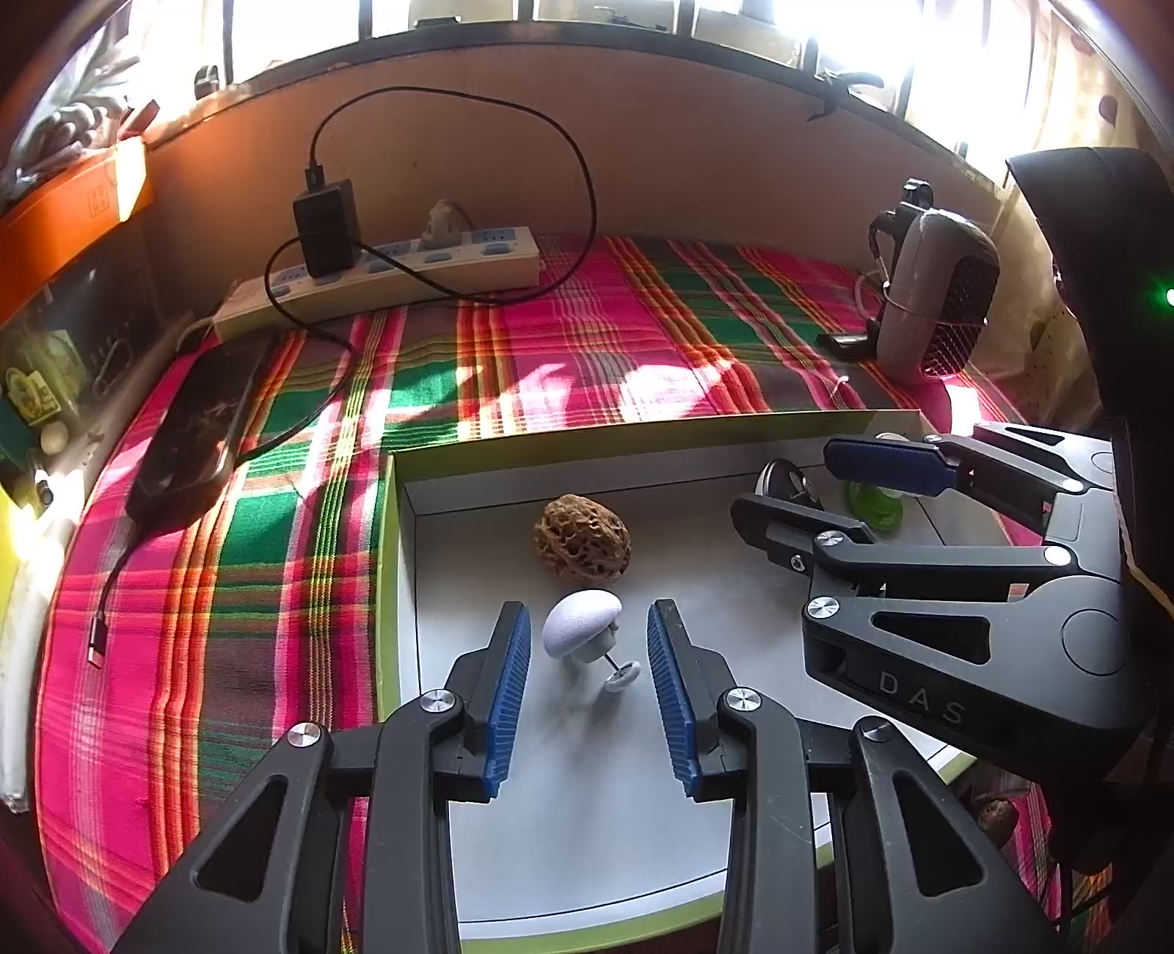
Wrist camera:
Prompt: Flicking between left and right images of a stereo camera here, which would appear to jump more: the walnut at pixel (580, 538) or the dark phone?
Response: The walnut.

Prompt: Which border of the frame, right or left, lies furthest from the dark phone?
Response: Right.

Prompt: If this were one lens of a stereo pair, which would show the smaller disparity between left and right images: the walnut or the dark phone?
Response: The dark phone.

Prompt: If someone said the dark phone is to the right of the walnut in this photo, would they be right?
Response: No.

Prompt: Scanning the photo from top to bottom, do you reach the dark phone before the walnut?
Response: Yes.

